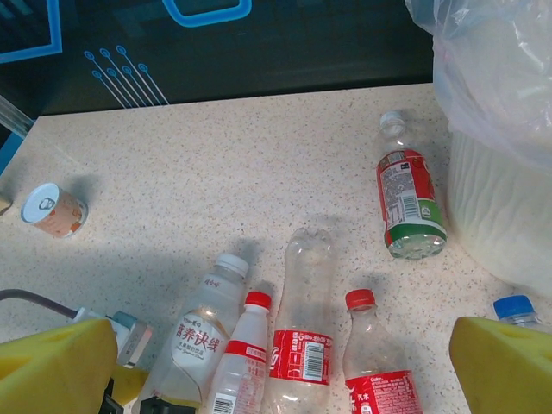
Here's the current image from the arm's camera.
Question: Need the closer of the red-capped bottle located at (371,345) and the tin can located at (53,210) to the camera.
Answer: Going with the red-capped bottle.

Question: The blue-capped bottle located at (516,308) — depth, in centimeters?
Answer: The depth is 30.8 centimeters.

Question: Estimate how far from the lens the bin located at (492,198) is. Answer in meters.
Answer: Roughly 0.253 meters from the viewpoint.

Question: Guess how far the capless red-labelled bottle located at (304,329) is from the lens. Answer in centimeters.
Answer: I'd say 33.8 centimeters.

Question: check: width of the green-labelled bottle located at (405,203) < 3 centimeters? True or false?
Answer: False.

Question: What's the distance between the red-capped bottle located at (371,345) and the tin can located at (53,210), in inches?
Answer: Best guess: 19.9 inches.

